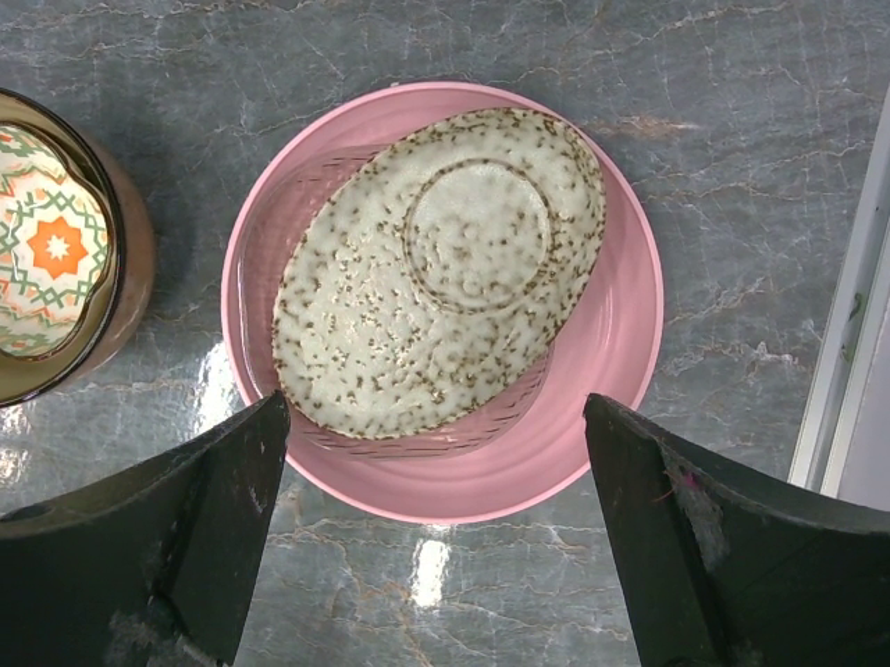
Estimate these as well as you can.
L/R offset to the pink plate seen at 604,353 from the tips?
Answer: About 8.1 cm to the right, I think.
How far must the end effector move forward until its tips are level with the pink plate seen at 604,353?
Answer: 8.3 cm forward.
